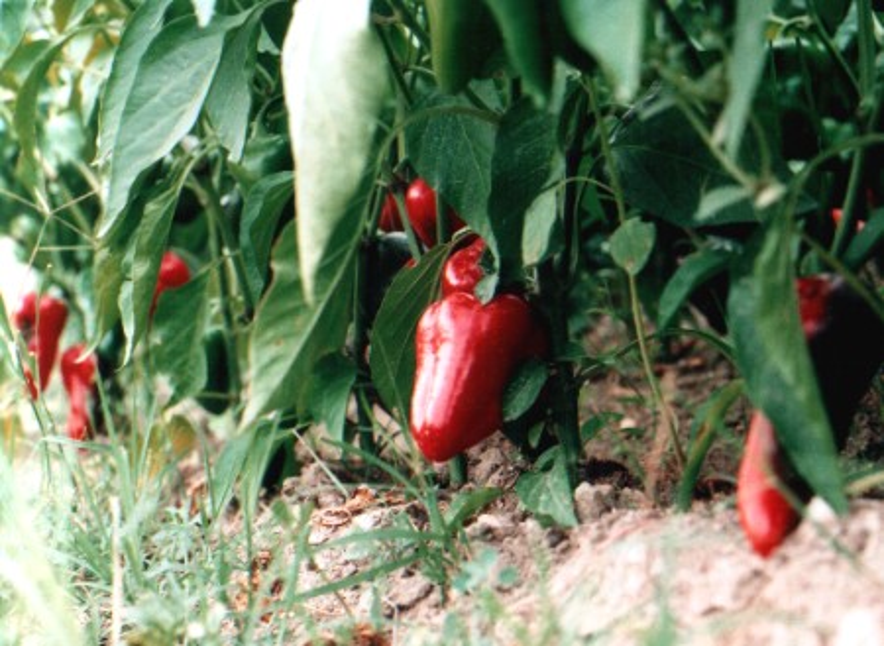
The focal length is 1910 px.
* **the red pepper at x=466, y=370 distance from viewpoint:** 44.4 inches.
* **object length the plant stem at x=635, y=289:** 8.8 inches.
* **the green leaf at x=782, y=364 or the red pepper at x=466, y=370 larger:** The green leaf.
* **true distance the plant stem at x=635, y=289 to the green leaf at x=782, y=364:** 8.2 inches.
